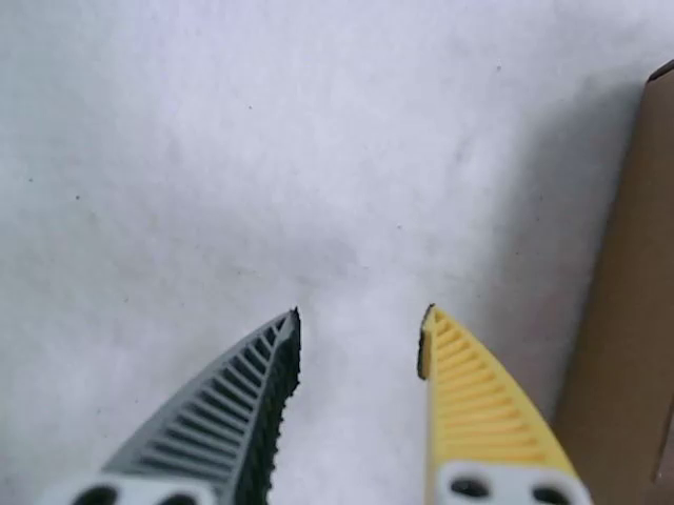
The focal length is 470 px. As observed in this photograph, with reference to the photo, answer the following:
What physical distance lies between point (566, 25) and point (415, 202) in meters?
0.07

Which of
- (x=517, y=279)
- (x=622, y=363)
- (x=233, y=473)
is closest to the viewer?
(x=233, y=473)

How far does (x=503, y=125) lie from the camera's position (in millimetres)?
153

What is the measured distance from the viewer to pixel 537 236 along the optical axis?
0.15m

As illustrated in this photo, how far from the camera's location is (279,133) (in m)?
0.15

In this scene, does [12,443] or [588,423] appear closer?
[588,423]

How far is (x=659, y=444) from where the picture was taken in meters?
0.10

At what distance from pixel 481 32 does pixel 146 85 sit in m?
0.11

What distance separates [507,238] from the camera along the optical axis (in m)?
0.15

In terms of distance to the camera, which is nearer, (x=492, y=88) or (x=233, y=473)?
(x=233, y=473)

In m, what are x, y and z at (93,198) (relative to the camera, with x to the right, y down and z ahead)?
(-0.079, -0.018, 0.155)

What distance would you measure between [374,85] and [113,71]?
8.5 centimetres

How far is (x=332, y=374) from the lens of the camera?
15.3 centimetres

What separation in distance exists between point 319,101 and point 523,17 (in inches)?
2.79

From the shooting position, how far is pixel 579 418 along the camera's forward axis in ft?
0.45

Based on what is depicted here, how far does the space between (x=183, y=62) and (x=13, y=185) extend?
69 millimetres

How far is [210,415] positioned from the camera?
0.299ft

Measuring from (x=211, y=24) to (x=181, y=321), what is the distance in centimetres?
9.7

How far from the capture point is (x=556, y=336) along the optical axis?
0.15 m

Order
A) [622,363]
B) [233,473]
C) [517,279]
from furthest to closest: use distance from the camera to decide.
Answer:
[517,279]
[622,363]
[233,473]

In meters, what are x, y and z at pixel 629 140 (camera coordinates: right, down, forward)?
(0.093, -0.036, 0.152)

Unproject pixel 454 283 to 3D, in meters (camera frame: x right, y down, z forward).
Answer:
(0.038, 0.009, 0.153)

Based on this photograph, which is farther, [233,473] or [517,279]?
[517,279]
